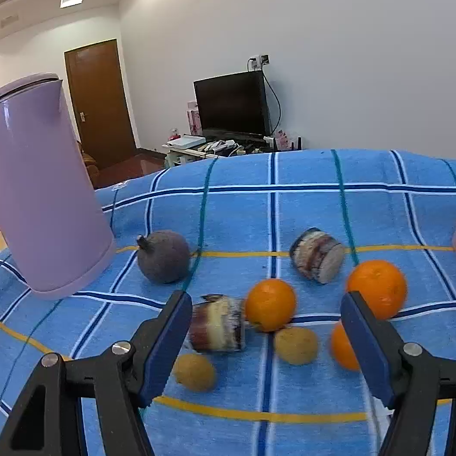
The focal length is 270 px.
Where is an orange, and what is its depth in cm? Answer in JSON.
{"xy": [270, 305], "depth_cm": 17.5}
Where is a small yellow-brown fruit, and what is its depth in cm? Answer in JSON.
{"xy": [294, 344], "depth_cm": 15.1}
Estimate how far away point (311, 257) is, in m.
0.209
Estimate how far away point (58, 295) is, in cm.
21.9
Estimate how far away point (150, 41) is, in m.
2.463
